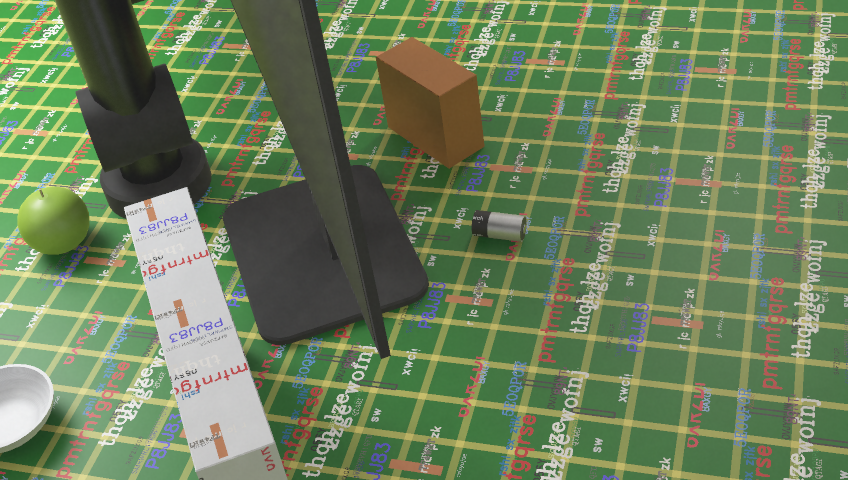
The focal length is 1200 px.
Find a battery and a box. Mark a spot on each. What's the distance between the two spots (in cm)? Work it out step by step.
Battery: pixel (499, 225), depth ≈ 118.1 cm
Box: pixel (431, 101), depth ≈ 124.1 cm
Difference across the image ≈ 14.5 cm
Depth difference = 124.1 - 118.1 = 6.0 cm
Total distance = sqrt(difference across the image^2 + depth difference^2) = sqrt(14.5^2 + 6.0^2) = 15.7 cm
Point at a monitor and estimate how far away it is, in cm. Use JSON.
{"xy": [286, 216], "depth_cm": 124.9}
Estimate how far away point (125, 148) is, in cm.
122.5
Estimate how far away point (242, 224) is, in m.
1.249
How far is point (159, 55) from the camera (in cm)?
152.2
